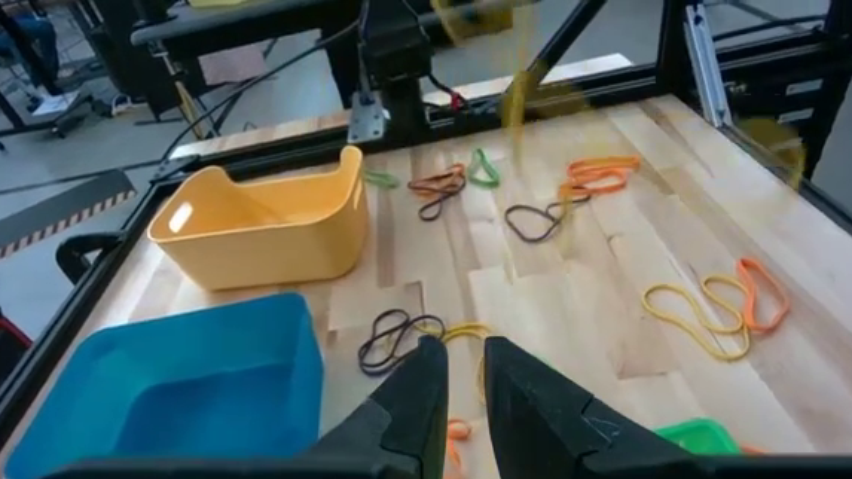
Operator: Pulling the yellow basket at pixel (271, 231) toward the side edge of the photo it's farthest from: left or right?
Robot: right
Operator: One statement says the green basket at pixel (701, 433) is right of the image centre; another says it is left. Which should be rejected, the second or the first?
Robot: the second
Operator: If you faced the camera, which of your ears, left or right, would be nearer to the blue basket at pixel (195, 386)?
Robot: right
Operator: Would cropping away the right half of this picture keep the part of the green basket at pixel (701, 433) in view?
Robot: no
